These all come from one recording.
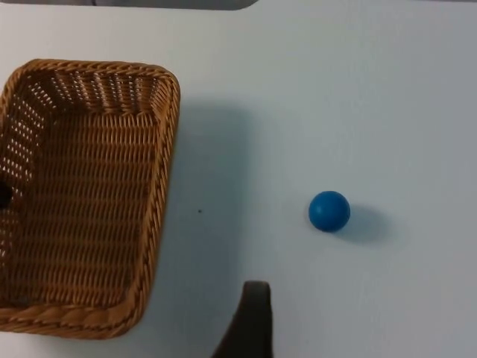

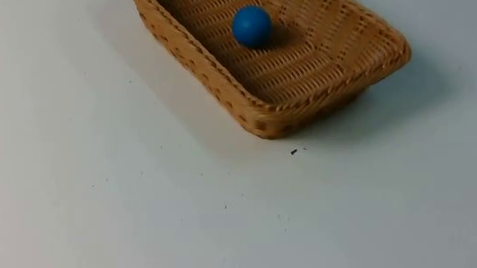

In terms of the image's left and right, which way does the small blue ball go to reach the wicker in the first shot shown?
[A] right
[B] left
B
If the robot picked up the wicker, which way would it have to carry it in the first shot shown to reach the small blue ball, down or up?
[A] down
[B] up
A
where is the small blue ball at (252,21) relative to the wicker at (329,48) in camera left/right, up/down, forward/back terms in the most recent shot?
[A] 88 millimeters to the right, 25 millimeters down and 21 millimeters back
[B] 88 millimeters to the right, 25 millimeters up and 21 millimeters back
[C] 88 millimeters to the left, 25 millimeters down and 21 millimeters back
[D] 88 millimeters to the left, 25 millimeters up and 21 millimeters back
D
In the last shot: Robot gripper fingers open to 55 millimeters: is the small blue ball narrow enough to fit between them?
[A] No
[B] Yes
B
